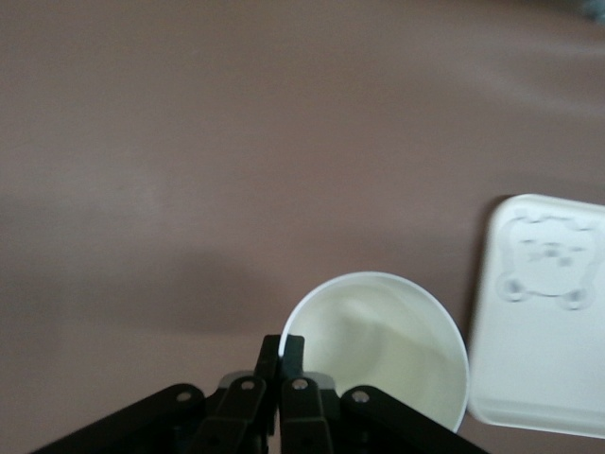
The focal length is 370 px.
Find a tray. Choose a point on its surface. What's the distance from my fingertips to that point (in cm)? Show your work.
Where the fingertips would meet: pixel (282, 369), depth: about 16.4 cm
Tray: pixel (544, 312), depth: about 35.3 cm
Ahead = object depth - fingertip depth = 35.3 - 16.4 = 18.9 cm
Right of the fingertips: about 24.2 cm
Down from the fingertips: about 1.7 cm
Straight-line distance = sqrt(ahead^2 + right^2 + down^2) = sqrt(18.9^2 + 24.2^2 + 1.7^2) = 30.8 cm
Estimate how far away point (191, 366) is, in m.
0.34
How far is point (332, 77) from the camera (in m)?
0.34
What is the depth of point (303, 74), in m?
0.34
